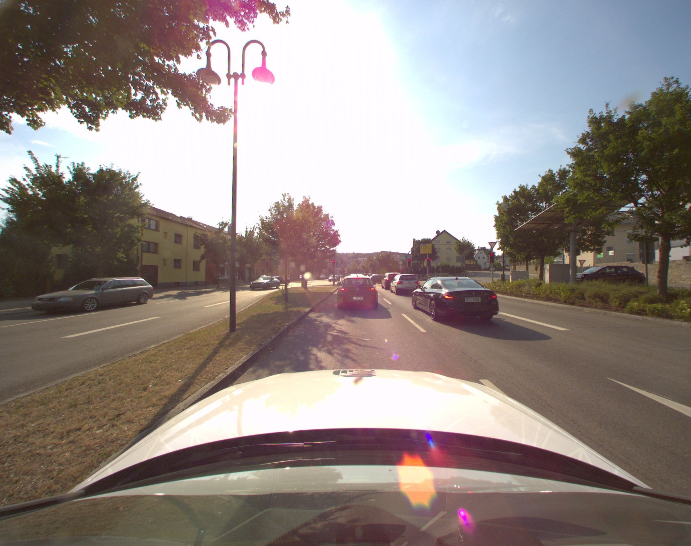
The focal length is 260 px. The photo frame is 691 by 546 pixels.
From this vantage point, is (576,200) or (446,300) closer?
(446,300)

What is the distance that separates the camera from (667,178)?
7900 mm

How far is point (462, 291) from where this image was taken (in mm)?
7340

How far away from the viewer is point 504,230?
18.6m

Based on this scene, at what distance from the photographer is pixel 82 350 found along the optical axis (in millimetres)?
5257

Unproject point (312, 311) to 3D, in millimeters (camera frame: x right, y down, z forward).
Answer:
(-1553, 1639, 10725)

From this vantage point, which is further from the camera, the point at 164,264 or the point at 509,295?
the point at 164,264

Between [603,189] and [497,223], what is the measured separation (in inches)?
441

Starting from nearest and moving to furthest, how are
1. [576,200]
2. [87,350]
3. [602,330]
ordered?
[87,350] → [602,330] → [576,200]

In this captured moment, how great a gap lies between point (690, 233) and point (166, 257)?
119 feet

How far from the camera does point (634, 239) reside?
923 cm

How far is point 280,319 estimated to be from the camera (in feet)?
25.8

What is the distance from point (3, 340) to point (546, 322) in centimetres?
1401

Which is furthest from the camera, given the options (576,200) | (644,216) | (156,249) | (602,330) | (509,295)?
(156,249)

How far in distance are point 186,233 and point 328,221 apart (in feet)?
59.9

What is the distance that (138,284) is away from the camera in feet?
46.4

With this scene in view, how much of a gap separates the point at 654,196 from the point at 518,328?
25.1 feet

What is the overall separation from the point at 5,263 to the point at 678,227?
118ft

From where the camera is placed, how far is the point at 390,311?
10.3 metres

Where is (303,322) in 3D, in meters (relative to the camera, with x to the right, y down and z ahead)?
(-1.47, 1.58, 8.15)

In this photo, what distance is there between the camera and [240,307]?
12.0 metres

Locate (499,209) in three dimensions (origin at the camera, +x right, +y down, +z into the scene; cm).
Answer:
(1117, -461, 1934)

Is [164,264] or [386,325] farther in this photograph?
[164,264]
